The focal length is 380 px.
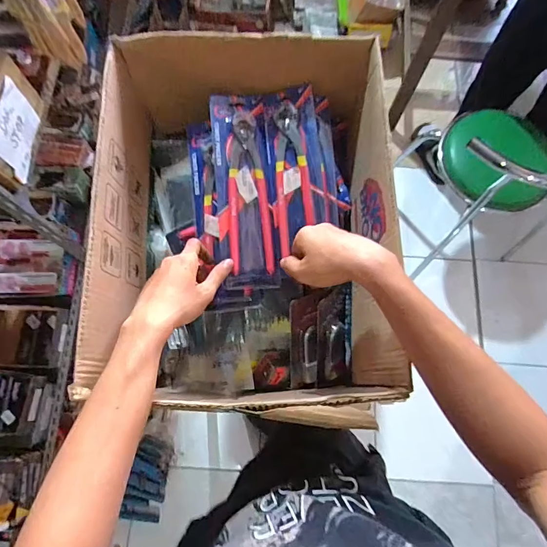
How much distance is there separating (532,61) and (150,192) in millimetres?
1217

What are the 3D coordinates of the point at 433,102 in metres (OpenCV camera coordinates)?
(0.880, -0.945, 2.107)

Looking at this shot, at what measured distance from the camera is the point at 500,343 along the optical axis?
146.1 cm

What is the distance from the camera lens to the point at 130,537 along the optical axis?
1260 millimetres

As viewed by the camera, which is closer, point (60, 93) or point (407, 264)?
point (60, 93)

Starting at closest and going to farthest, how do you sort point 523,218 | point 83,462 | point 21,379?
1. point 83,462
2. point 21,379
3. point 523,218

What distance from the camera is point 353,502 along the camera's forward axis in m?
0.379

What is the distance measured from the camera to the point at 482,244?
1.541 metres

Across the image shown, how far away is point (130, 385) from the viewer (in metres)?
0.344

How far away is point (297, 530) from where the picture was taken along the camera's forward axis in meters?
0.343

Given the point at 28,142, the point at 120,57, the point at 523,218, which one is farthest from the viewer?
the point at 523,218

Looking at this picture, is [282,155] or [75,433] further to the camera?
[282,155]

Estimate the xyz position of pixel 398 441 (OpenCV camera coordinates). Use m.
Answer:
(0.470, 0.631, 1.435)

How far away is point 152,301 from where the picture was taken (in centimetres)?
39.5

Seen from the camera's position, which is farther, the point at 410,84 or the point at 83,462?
the point at 410,84

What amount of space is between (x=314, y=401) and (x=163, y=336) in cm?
16.3

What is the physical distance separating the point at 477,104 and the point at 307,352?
118.8 centimetres

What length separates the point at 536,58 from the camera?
1131 mm

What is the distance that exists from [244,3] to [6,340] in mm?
1744

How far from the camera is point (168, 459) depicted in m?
1.301

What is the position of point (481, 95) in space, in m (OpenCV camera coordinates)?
(0.701, -0.598, 1.286)

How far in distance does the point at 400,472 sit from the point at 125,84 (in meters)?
1.499

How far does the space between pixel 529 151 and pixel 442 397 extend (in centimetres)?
120.0
